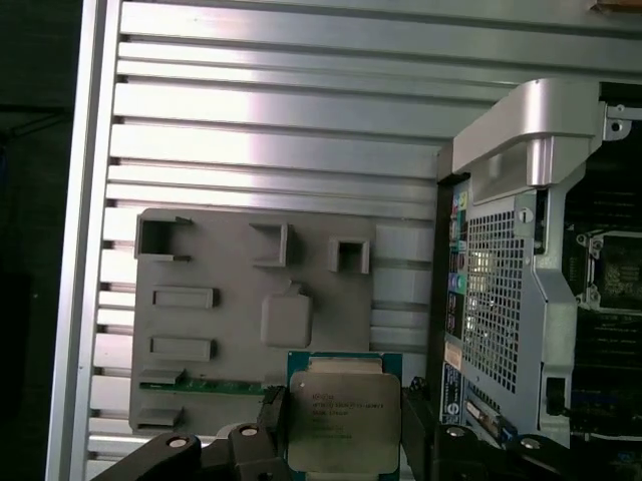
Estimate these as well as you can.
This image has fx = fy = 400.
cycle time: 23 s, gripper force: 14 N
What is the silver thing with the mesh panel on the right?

A computer case

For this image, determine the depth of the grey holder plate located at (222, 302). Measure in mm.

Approximately 367 mm.

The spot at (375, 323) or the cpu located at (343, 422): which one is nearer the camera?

The cpu located at (343, 422).

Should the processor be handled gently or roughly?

Gently

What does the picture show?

A gripper holds a computer processor above a grey fixture on a ribbed metal surface, with an open computer case to the right.

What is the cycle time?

23 s

